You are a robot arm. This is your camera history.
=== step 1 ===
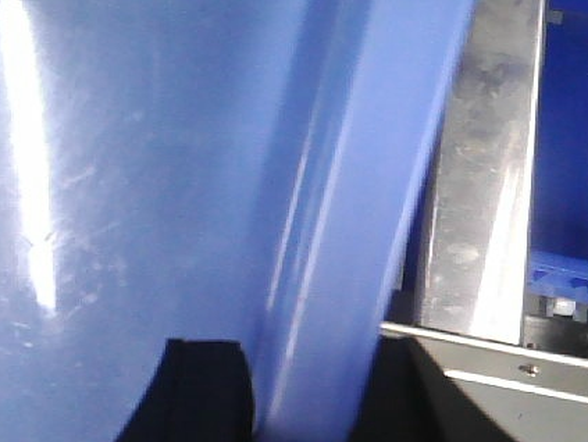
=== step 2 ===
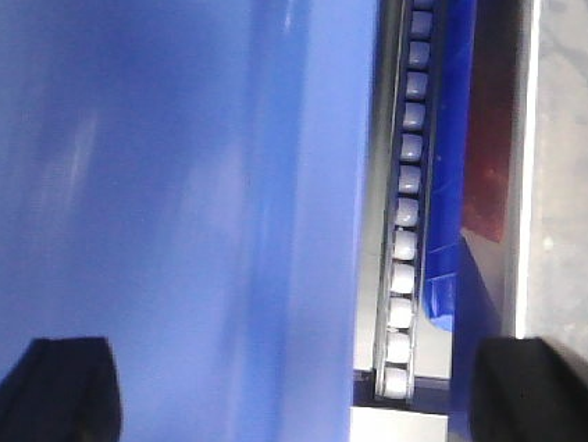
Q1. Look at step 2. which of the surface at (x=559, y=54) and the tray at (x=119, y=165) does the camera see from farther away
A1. tray at (x=119, y=165)

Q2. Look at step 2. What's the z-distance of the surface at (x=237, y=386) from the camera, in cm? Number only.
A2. 23.1

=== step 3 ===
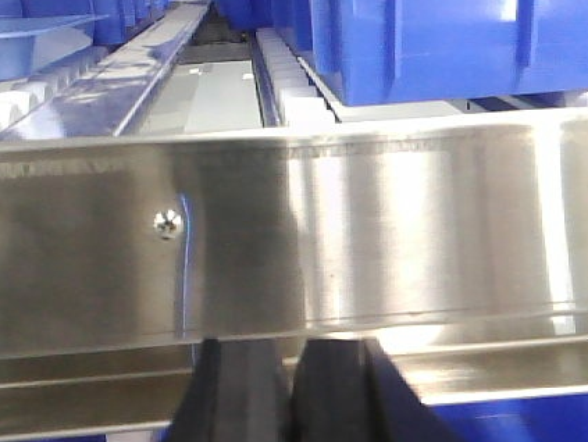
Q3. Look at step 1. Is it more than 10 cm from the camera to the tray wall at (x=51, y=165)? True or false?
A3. True

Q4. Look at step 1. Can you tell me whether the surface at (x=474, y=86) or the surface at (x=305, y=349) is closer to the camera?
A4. surface at (x=305, y=349)

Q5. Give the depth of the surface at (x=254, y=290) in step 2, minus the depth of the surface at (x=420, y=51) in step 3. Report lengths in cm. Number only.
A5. -10.6

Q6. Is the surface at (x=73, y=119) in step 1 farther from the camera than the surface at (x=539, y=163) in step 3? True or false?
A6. False

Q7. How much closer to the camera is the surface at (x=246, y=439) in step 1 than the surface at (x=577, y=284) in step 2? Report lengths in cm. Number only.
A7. 8.7

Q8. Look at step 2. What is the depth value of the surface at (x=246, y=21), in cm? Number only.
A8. 25.1

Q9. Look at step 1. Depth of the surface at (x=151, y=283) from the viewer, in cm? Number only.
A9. 16.9

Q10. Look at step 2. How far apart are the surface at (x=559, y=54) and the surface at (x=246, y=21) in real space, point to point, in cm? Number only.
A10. 11.2

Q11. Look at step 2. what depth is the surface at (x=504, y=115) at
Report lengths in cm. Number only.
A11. 20.0

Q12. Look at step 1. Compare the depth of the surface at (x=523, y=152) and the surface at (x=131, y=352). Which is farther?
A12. surface at (x=523, y=152)

